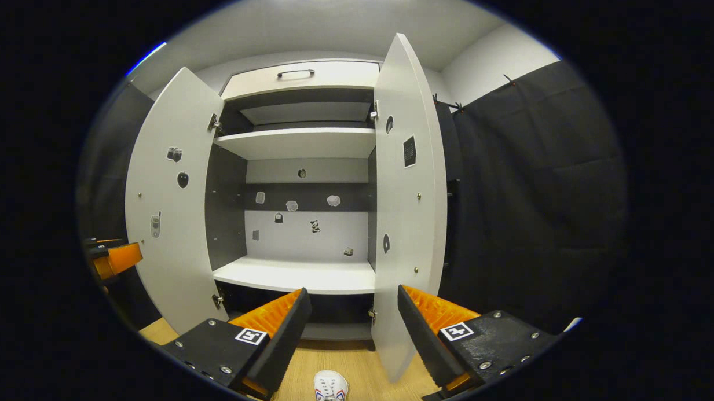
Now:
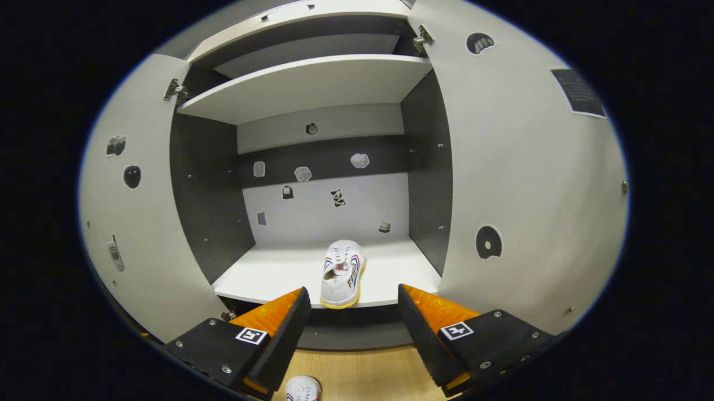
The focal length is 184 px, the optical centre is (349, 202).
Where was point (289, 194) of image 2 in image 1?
[280, 219]
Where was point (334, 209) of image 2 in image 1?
[311, 234]
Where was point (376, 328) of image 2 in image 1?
[334, 329]
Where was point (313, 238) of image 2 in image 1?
[293, 254]
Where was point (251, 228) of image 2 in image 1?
[246, 242]
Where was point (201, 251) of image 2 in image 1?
[211, 246]
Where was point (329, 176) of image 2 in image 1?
[310, 209]
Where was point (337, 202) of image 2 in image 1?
[314, 230]
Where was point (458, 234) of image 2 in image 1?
[378, 244]
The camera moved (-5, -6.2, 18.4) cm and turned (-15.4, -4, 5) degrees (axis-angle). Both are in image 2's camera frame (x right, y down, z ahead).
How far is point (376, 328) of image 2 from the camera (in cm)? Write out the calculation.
In image 1: (334, 329)
Lens distortion: too large to triangulate
Depth ≈ 38.3 cm
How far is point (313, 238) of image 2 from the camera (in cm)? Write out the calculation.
In image 1: (293, 254)
Lens distortion: too large to triangulate
Depth ≈ 55.0 cm
